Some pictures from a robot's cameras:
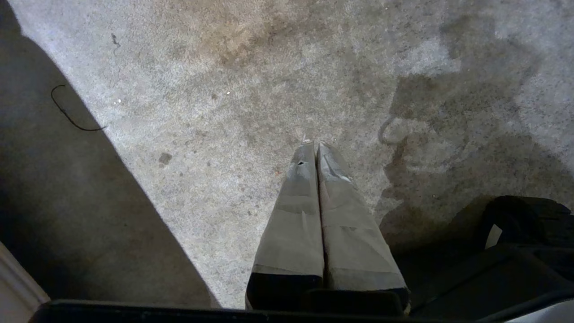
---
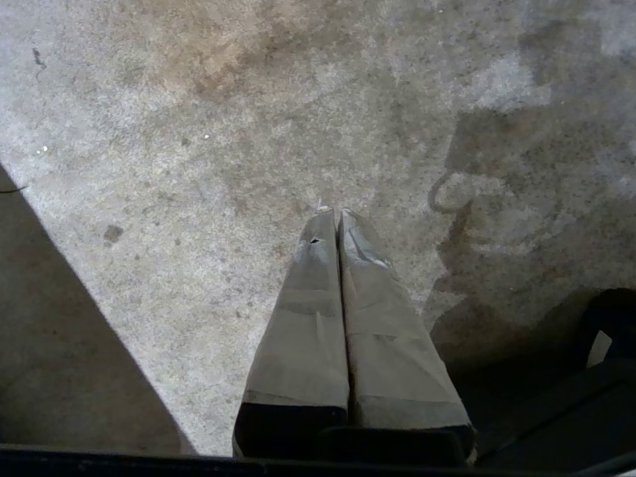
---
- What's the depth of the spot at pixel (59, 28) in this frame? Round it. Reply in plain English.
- The image puts the spot at pixel (59, 28) at a depth of 16 inches.
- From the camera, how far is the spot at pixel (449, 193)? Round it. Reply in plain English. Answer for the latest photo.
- The spot at pixel (449, 193) appears at a camera distance of 18 inches.
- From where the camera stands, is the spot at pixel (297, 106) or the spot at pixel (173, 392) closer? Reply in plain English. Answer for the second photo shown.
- The nearer to the camera, of the spot at pixel (297, 106) and the spot at pixel (173, 392), is the spot at pixel (297, 106).
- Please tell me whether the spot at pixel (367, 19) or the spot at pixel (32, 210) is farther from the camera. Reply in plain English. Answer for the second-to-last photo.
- When the spot at pixel (367, 19) and the spot at pixel (32, 210) are compared by camera distance, the farther is the spot at pixel (32, 210).
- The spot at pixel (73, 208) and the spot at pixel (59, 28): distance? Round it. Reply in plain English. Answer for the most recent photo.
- The distance separating the spot at pixel (73, 208) and the spot at pixel (59, 28) is roughly 7 inches.
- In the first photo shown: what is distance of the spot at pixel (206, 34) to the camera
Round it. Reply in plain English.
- From the lens, the spot at pixel (206, 34) is about 16 inches away.
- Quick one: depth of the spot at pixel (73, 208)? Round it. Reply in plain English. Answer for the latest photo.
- The depth of the spot at pixel (73, 208) is 18 inches.
